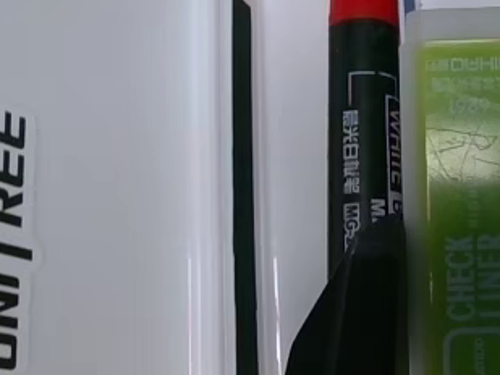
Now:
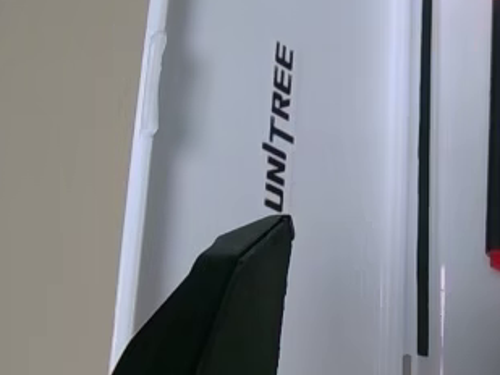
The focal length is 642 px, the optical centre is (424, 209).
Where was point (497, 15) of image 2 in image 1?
[334, 48]
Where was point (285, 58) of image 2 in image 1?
[11, 132]
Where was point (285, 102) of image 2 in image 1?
[14, 199]
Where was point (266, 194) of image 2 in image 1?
out of view
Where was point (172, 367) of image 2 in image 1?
on the gripper
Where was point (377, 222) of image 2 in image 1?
[180, 346]
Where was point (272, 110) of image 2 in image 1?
out of view
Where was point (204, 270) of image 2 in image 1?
on the gripper
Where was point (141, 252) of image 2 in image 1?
out of view
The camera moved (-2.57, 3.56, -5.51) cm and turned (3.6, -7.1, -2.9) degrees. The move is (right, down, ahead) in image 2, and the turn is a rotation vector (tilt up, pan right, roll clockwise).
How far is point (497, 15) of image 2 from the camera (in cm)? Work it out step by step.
Match in image 1: (334, 48)
Lens distortion: small
Without the rotation = (334, 48) rotated by (-3.6, 7.1, 2.9) degrees = (422, 89)
Parallax in x = 422 - 497 = -75 px
Pixels from centre = 422 - 424 = -2 px
Depth = (focal length × move right - pixels from centre × move ahead) / parallax = (642 × (-2.57) - (-2) × (-5.51)) / (-75) = (-1649.94 - 11.02) / (-75) = -1660.96 / (-75) = 22.1 cm
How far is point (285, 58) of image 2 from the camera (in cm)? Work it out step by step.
Match in image 1: (11, 132)
Lens distortion: too large to triangulate
Depth ≈ 20.0 cm
